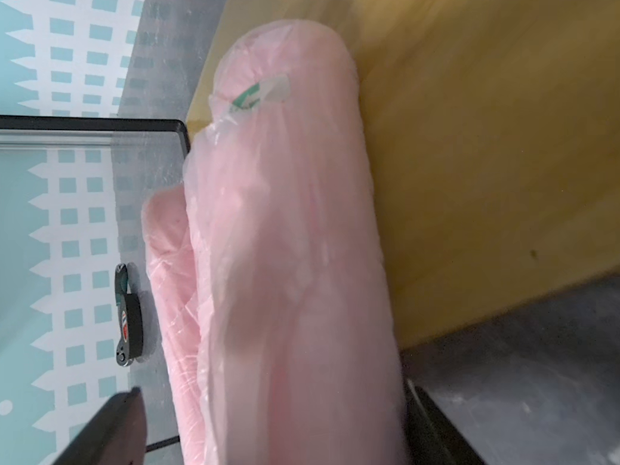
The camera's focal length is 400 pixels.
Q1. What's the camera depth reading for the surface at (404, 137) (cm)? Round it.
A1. 13

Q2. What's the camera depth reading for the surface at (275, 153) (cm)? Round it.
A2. 11

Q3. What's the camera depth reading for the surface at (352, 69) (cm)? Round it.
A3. 13

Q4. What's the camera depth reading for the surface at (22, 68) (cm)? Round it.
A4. 55

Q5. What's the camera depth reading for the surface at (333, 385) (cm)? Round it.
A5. 9

